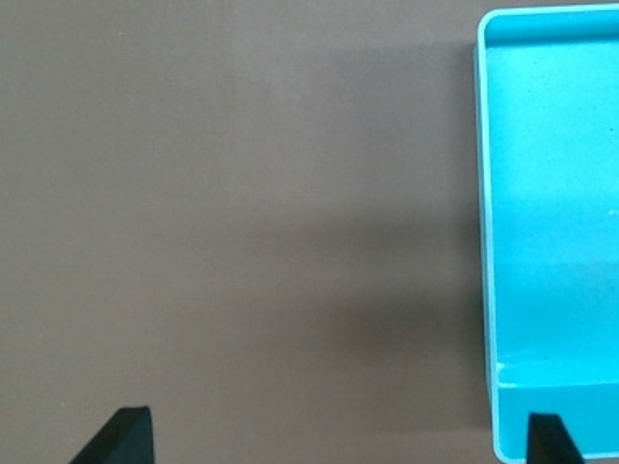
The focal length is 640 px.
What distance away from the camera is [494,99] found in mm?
497

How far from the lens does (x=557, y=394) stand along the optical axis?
529 mm

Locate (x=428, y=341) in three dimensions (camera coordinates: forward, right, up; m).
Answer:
(0.543, 0.103, -0.093)

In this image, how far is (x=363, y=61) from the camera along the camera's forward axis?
0.504 metres

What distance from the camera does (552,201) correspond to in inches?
19.96

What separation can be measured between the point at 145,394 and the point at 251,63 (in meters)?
0.301

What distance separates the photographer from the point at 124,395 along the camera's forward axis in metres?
0.588

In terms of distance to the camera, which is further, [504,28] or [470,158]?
[470,158]

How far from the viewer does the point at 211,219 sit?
0.546m

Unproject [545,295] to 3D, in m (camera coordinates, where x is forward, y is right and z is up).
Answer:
(0.523, 0.200, -0.054)

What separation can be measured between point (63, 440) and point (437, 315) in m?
0.350

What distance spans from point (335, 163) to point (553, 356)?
0.250 meters

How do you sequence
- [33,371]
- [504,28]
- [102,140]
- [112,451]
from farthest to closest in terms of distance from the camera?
[33,371] > [102,140] > [504,28] > [112,451]

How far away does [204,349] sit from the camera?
570 mm

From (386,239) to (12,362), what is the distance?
1.129ft

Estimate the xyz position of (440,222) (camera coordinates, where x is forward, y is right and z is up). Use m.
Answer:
(0.521, 0.109, 0.008)

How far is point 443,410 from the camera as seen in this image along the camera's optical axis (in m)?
0.553

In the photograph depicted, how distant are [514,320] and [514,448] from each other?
110 millimetres

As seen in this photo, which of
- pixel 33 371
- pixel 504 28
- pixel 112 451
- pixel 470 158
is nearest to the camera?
pixel 112 451

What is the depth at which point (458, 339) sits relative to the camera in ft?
1.768

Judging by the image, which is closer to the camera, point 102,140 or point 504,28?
point 504,28

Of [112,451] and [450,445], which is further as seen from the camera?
[450,445]

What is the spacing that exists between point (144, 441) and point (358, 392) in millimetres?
423
